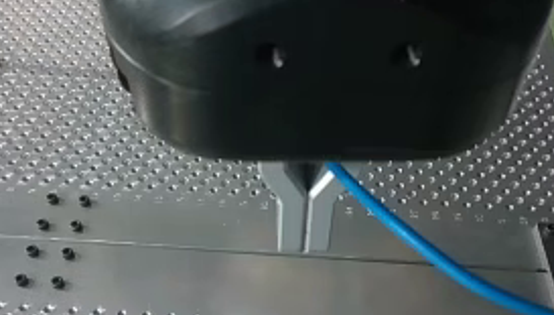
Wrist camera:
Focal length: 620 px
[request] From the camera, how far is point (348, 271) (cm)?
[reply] ~52.8 cm.
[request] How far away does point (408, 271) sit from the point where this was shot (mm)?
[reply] ~531 mm.
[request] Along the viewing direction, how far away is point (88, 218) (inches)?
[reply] ~21.9 in.
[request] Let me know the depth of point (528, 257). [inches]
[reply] ~21.6 in.
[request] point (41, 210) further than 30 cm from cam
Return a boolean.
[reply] True
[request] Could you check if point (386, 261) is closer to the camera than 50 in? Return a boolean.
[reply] True
